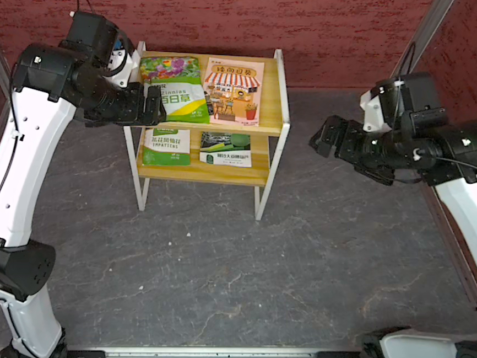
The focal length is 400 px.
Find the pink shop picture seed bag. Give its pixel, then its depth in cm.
(235, 85), 77.5 cm
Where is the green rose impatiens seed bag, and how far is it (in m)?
(164, 145), 0.892 m
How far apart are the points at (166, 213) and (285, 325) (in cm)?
35.2
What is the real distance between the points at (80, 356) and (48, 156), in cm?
49.1
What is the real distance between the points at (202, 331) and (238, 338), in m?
0.074
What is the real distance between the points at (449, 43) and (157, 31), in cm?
76.0
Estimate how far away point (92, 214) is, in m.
0.968
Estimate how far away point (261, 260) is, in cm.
90.2
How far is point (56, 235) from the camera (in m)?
0.930
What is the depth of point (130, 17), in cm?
106.7
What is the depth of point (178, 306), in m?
0.837
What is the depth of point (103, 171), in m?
1.044
